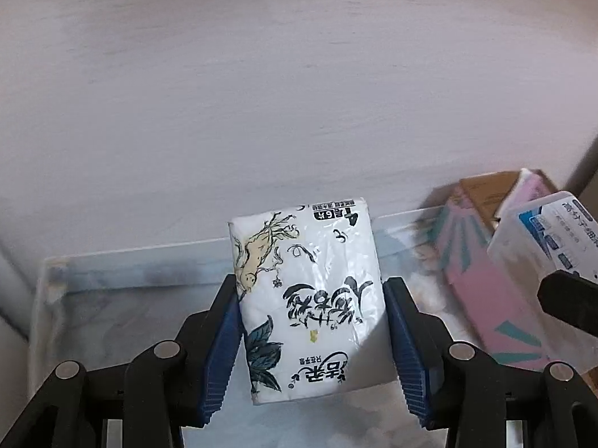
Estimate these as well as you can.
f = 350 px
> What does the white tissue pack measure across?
4.6 cm.
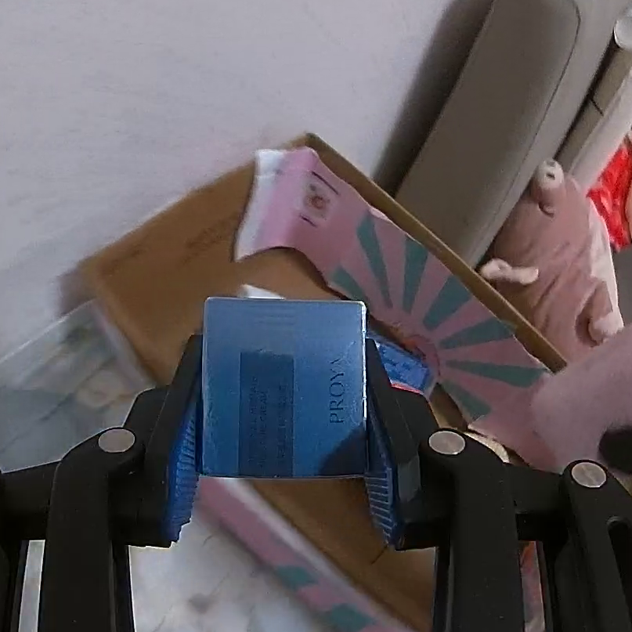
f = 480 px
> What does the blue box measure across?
3.6 cm.
